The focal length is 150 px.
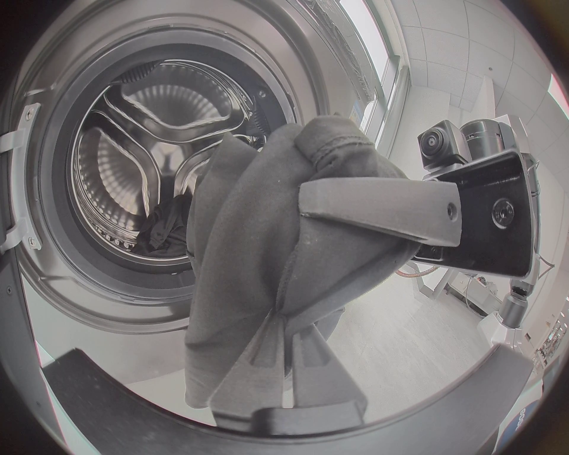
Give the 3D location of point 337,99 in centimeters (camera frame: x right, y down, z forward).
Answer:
(8.8, -21.1, 19.9)

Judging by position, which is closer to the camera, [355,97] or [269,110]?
[269,110]

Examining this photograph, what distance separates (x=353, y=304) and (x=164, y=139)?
1.06 meters

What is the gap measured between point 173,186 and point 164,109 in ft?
0.63

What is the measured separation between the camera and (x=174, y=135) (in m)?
0.28

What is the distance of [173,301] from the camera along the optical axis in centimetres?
17.9

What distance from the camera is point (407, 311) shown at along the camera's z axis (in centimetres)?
84.6

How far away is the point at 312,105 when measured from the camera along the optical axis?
18.4cm

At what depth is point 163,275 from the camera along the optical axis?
18.6cm

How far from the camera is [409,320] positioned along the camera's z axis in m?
0.74

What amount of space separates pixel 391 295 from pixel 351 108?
4.249ft

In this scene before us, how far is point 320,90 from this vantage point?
173 millimetres

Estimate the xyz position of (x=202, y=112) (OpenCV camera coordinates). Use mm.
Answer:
(-209, -297, 311)

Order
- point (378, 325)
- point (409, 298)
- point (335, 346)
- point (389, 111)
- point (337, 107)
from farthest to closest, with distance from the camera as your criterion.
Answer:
point (389, 111)
point (409, 298)
point (378, 325)
point (335, 346)
point (337, 107)

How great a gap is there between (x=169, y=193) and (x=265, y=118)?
30.6cm

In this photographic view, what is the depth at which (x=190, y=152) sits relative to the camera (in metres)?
0.33

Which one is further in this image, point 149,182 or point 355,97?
point 149,182
